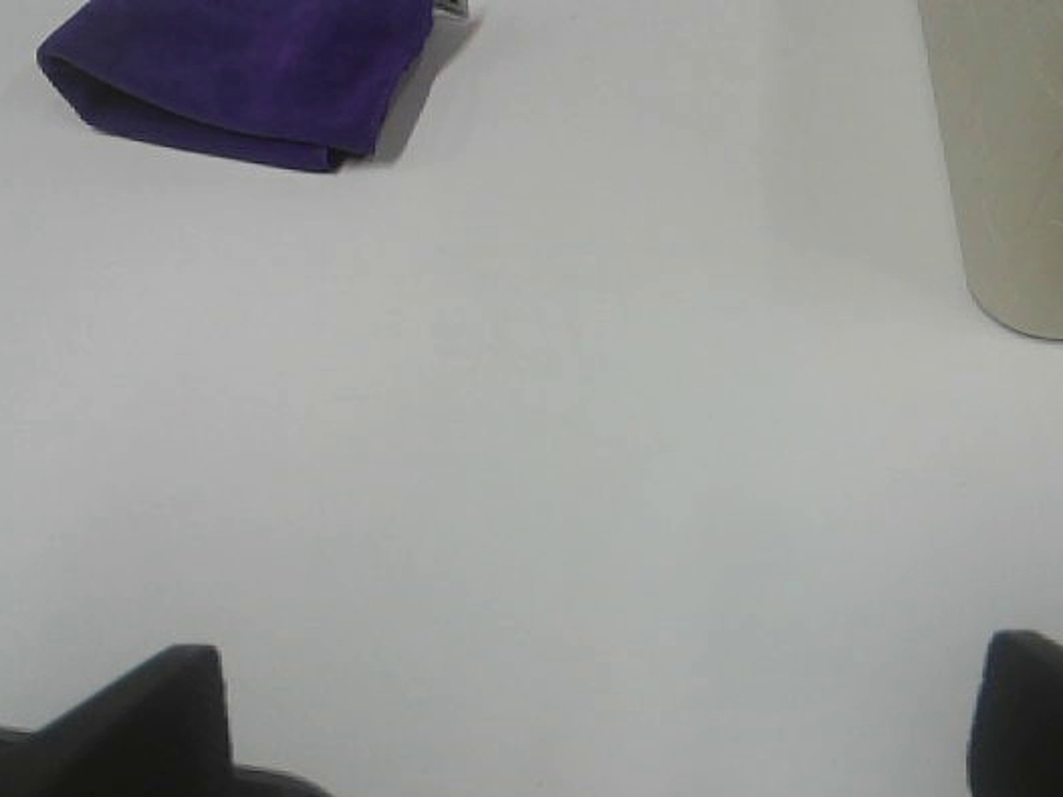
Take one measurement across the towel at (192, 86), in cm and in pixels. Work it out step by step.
Physical size ≈ 17.0 cm
Opposite edges: (53, 86), (398, 86)
Apparent size = 398 - 53 = 345 px
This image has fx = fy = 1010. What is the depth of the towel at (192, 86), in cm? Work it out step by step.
Distance from the camera = focal length · physical size / apparent size = 1010 · 17.0 / 345 = 49.8 cm
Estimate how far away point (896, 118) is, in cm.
52.2
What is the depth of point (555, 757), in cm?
34.7
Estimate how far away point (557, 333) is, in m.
0.447
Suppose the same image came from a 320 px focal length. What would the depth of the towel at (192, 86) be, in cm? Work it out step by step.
Distance from the camera = focal length · physical size / apparent size = 320 · 17.0 / 345 = 15.8 cm
